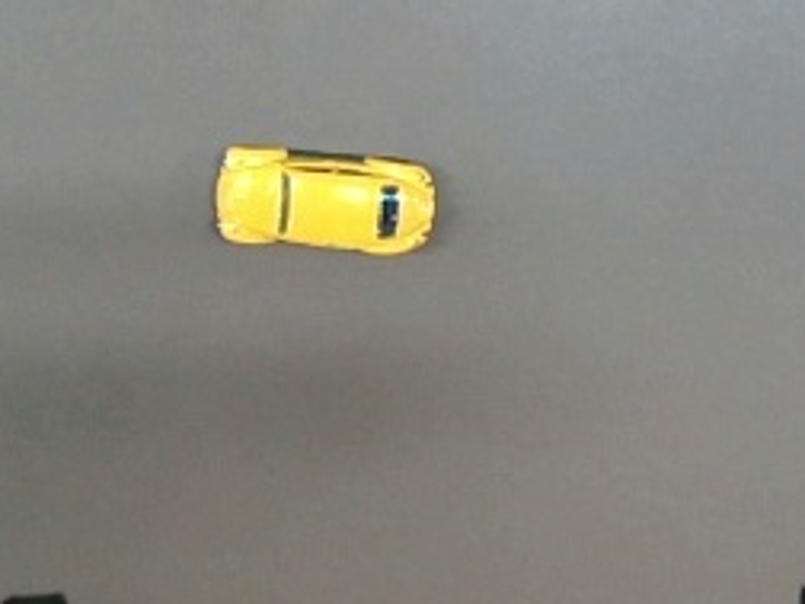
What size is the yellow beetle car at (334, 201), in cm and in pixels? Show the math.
Actual span ≈ 10.4 cm
Edges: (217, 190), (433, 211)
Span in pixels = √((433 - 217)² + (211 - 190)²) = 217 px
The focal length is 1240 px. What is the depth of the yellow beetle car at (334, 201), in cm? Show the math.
Depth = focal length × actual span / span in pixels = 1240 × 10.4 / 217 = 59.4 cm
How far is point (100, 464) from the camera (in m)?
0.631
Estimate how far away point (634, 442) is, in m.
0.629
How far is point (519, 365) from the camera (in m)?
0.625
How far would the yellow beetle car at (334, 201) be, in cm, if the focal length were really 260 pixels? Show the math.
Depth = focal length × actual span / span in pixels = 260 × 10.4 / 217 = 12.5 cm
